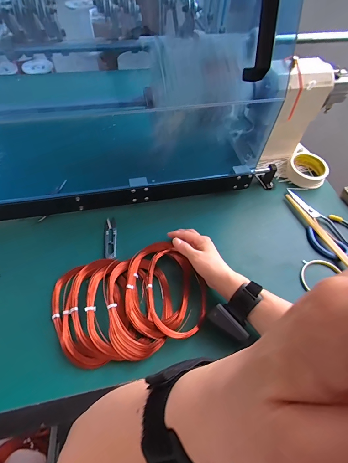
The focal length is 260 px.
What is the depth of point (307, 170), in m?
0.66
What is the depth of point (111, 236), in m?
0.53
